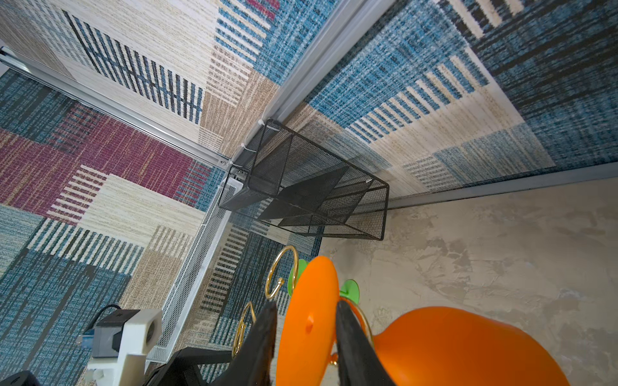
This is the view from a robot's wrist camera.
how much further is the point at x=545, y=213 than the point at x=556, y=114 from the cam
approximately 44 millimeters
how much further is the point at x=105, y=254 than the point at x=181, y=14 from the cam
approximately 263 millimeters
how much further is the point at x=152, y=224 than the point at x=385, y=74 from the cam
approximately 316 millimeters
